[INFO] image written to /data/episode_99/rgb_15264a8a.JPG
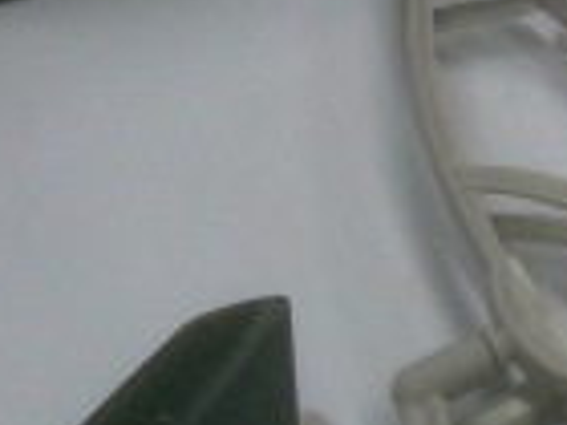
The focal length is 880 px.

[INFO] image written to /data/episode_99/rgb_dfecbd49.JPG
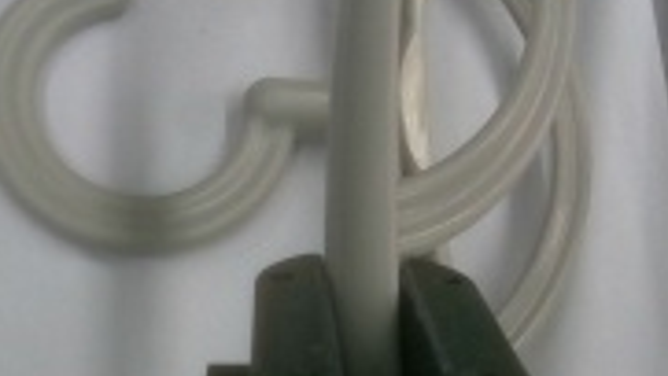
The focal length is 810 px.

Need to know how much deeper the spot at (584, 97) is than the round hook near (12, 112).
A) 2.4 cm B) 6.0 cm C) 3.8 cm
B
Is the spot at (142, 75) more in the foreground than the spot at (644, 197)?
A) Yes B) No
A
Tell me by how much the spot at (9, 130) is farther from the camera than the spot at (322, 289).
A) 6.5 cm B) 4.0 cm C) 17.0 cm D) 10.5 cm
A
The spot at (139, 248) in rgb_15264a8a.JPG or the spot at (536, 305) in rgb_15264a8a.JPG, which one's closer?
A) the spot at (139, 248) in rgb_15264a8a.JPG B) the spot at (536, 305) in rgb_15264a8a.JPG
B
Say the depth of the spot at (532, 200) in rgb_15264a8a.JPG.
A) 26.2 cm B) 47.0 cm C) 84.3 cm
A
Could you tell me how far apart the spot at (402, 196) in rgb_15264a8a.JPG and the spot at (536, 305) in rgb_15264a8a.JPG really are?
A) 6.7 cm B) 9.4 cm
A
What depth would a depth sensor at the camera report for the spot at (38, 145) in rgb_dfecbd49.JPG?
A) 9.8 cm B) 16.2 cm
B
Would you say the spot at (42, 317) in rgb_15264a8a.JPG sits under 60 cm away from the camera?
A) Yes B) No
A
